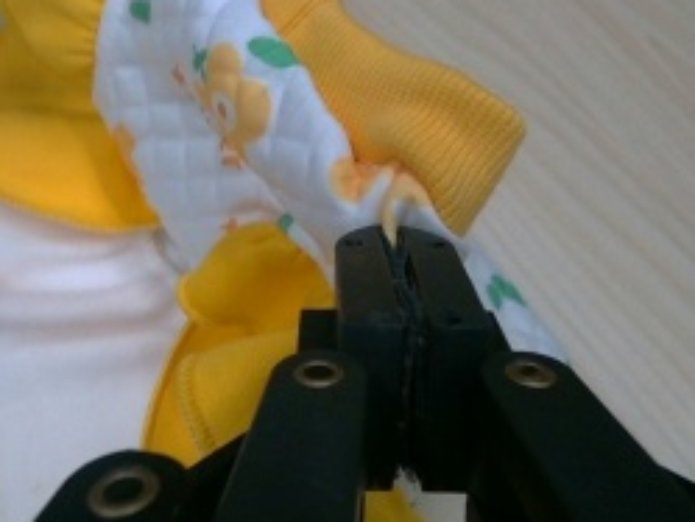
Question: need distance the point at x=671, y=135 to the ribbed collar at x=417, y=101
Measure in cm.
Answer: 19 cm

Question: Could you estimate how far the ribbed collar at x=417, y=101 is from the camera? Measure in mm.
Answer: 96 mm

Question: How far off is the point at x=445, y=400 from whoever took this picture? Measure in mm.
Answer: 76 mm

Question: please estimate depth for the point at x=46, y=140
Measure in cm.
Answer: 20 cm

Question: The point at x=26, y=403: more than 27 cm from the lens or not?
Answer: no

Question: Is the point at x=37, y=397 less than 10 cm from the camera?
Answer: no

